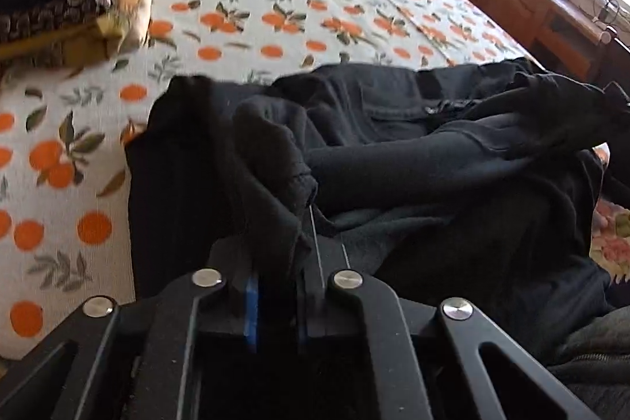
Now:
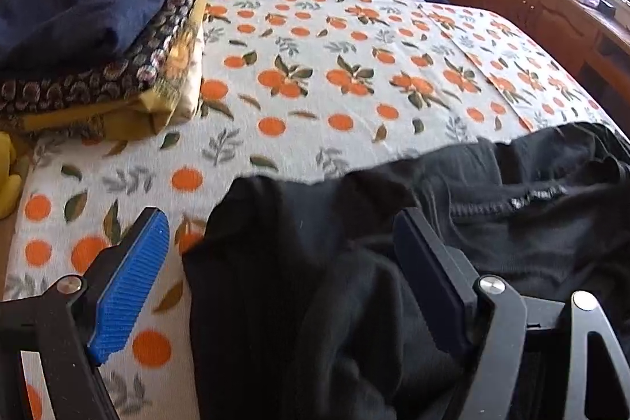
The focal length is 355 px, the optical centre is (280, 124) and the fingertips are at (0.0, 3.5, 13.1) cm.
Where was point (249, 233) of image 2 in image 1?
[186, 125]
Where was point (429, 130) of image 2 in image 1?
[354, 60]
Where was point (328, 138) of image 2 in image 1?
[259, 63]
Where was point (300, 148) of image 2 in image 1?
[233, 69]
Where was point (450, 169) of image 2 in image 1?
[366, 78]
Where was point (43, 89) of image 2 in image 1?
[14, 21]
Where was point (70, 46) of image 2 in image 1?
out of view
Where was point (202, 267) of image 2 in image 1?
[142, 156]
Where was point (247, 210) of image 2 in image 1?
[182, 101]
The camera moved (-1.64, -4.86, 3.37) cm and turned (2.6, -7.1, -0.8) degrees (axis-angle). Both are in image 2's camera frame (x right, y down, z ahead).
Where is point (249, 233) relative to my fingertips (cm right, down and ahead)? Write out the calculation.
Same point in image 1: (186, 125)
Lens distortion: small
Corrected for the turn = (186, 125) rotated by (-2.6, 7.1, 0.8) degrees = (232, 140)
Disparity in y = 140 - 233 = -93 px
Pixels from centre = 140 - 124 = 16 px
Depth = (focal length * move down - pixels from centre * move ahead) / disparity = (355 * (-4.86) - 16 * 3.37) / (-93) = (-1725.3 - 53.92) / (-93) = -1779.22 / (-93) = 19.1 cm
Right of the camera ≈ -1.7 cm
Down from the camera ≈ 6.1 cm
Offset = (right, down, depth) - fingertips = (-1.7, 6.1, 19.1) - (0.0, 3.5, 13.1) = (-1.7, 2.6, 6.0) cm
Would closing now pinch that exact spot? no
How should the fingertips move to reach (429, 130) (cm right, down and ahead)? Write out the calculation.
Same point in image 1: (354, 60)
Lens distortion: small
Corrected for the turn = (354, 60) rotated by (-2.6, 7.1, 0.8) degrees = (401, 76)
Disparity in y = 76 - 130 = -54 px
Pixels from centre = 76 - 124 = -48 px
Depth = (focal length * move down - pixels from centre * move ahead) / disparity = (355 * (-4.86) - (-48) * 3.37) / (-54) = (-1725.3 - (-161.76)) / (-54) = -1563.54 / (-54) = 29.0 cm
Right of the camera ≈ 13.0 cm
Down from the camera ≈ 0.5 cm
Offset = (right, down, depth) - fingertips = (13.0, 0.5, 29.0) - (0.0, 3.5, 13.1) = (13.0, -3.0, 15.9) cm
Would closing now pinch that exact spot? no
